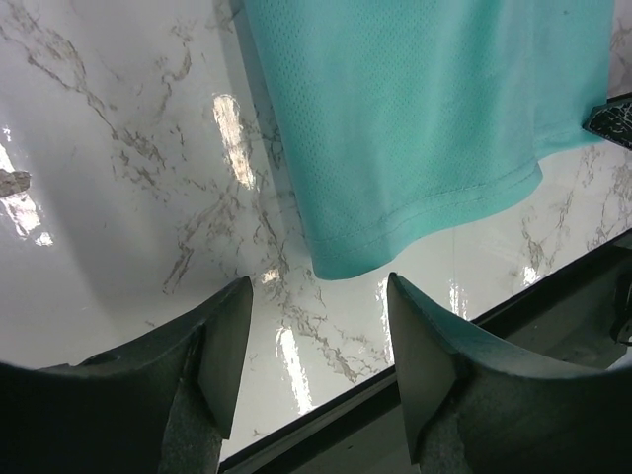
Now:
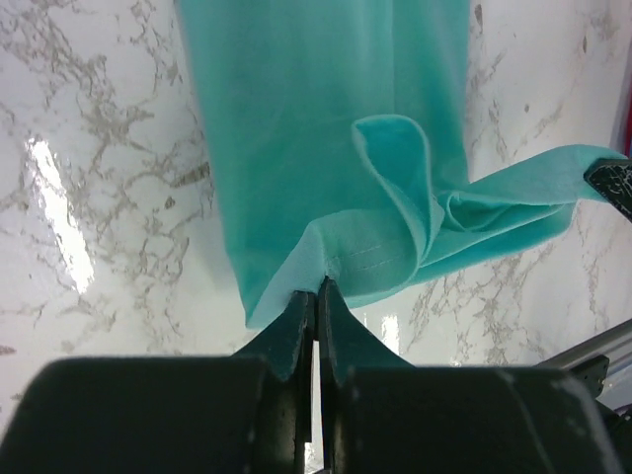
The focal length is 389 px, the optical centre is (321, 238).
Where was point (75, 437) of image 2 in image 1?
on the gripper
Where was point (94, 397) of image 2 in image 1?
on the gripper
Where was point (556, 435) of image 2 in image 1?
on the gripper
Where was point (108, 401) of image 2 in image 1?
on the gripper
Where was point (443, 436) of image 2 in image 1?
on the gripper
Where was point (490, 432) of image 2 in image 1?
on the gripper
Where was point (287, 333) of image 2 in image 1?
on the gripper
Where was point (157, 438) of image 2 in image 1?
on the gripper
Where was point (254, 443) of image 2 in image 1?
on the gripper
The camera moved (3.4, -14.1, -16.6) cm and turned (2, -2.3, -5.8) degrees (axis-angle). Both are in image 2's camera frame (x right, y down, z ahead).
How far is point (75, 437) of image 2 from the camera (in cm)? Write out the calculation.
Match in image 1: it moves with the camera, so can't triangulate
Depth ~ 3.0 cm
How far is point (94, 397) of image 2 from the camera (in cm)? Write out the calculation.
Match in image 1: it moves with the camera, so can't triangulate
Depth ~ 3.2 cm
